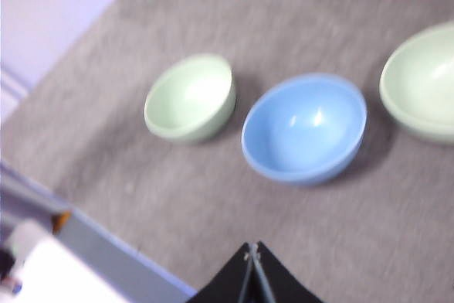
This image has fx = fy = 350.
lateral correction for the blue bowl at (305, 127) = right
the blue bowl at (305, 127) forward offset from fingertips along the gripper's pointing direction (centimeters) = 31.5
